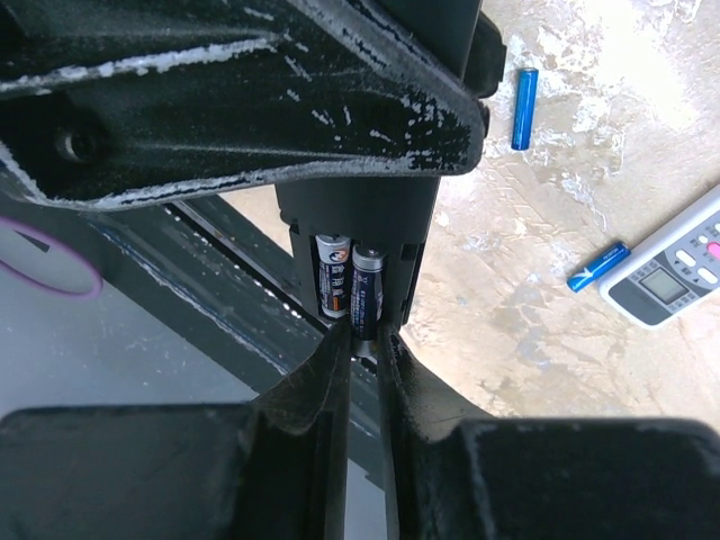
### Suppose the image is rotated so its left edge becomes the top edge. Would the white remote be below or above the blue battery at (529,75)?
Below.

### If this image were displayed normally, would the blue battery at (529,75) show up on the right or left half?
Right.

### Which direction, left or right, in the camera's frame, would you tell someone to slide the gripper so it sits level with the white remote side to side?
Right.

